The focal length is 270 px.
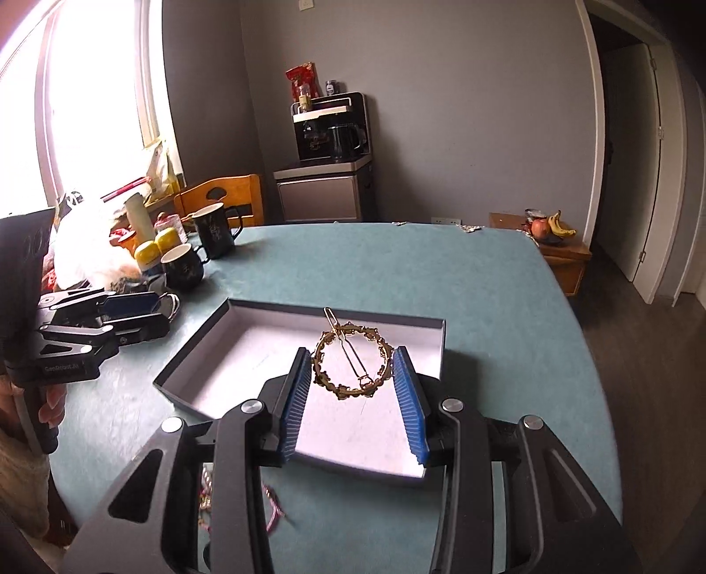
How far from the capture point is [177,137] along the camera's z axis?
2.981 feet

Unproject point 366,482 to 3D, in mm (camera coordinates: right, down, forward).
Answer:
(14, 158, 183)

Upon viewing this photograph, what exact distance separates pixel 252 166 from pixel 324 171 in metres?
0.62

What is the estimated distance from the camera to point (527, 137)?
0.99m

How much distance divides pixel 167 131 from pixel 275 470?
1359 millimetres

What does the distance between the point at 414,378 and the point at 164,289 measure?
504 millimetres

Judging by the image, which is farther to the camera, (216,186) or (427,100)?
(427,100)

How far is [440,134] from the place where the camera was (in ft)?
3.79

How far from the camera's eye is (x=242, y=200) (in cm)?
83.9

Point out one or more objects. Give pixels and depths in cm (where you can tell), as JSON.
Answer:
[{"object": "wooden chair", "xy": [225, 199]}, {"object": "round gold hair clip", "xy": [351, 367]}, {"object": "teal table", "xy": [508, 309], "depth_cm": 32.7}]

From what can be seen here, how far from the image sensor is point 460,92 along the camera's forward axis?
3.244ft

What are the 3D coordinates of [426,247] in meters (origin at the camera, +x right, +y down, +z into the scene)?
(0.146, -0.080, 0.499)

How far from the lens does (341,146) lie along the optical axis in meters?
1.20

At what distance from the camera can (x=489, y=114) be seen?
3.287 feet

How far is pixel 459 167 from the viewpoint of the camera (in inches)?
48.14

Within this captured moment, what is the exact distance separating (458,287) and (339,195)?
0.89 metres

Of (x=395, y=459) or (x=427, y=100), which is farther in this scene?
(x=427, y=100)

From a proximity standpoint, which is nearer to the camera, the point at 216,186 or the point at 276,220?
the point at 216,186
